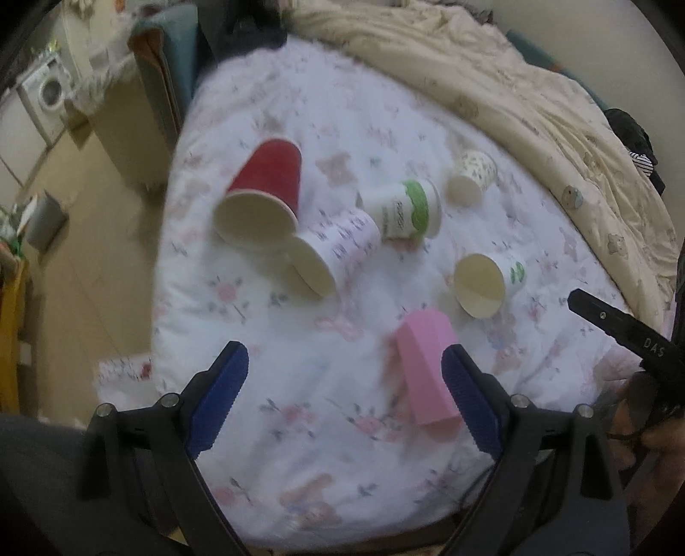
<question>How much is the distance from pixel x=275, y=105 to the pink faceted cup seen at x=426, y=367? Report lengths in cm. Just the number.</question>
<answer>45.1</answer>
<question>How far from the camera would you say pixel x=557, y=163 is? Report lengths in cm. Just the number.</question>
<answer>35.7</answer>
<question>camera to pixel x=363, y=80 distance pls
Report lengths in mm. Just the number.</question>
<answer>466</answer>
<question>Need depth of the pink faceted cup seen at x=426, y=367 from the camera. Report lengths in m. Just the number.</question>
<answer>0.203</answer>
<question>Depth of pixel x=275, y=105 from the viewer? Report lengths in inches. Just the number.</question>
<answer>14.9</answer>
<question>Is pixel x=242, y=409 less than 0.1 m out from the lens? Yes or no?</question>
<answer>no</answer>
